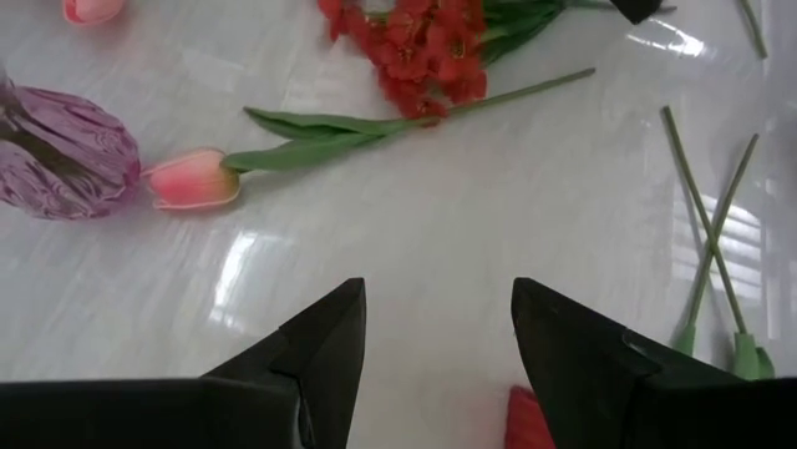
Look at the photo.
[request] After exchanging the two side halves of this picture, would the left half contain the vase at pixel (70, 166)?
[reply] no
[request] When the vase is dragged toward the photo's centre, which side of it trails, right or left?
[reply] left
